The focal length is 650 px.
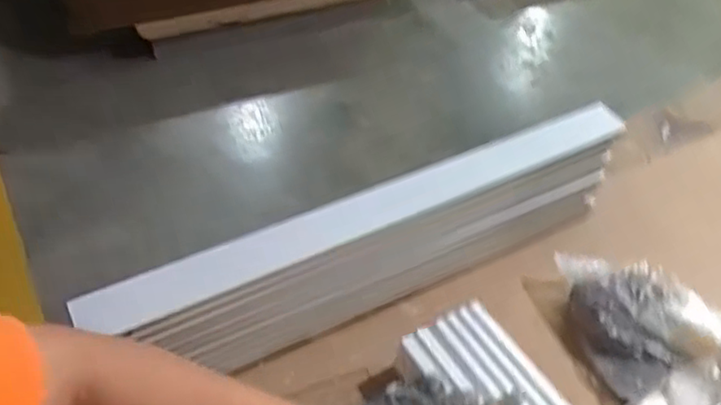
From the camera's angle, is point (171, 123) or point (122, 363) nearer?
point (122, 363)

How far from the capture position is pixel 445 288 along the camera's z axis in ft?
2.71

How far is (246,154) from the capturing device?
250.3cm

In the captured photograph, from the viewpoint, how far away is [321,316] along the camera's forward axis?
722 millimetres

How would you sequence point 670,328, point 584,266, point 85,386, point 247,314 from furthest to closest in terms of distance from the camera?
point 584,266, point 670,328, point 247,314, point 85,386

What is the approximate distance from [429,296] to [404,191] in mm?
191

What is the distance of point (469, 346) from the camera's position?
0.70 meters

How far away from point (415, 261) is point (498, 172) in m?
0.14

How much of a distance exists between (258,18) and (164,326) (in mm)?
2407

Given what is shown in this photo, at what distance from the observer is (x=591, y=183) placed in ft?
2.79

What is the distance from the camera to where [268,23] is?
2.79 m

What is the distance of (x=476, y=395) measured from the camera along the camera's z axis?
25.10 inches

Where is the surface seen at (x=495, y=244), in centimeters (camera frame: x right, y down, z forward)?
(17.2, 5.4, 83.0)

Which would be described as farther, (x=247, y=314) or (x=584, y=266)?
(x=584, y=266)

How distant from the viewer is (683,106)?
1173mm

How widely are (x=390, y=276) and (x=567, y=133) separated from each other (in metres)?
0.26

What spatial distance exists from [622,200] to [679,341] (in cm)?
34.8

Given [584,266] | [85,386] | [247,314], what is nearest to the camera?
[85,386]

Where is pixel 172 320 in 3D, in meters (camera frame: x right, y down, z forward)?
(-0.168, 0.105, 0.582)

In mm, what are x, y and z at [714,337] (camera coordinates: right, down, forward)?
(395, 151, 723)

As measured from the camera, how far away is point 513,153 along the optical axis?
2.398 feet

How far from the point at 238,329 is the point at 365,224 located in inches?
6.58

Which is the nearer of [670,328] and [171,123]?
[670,328]
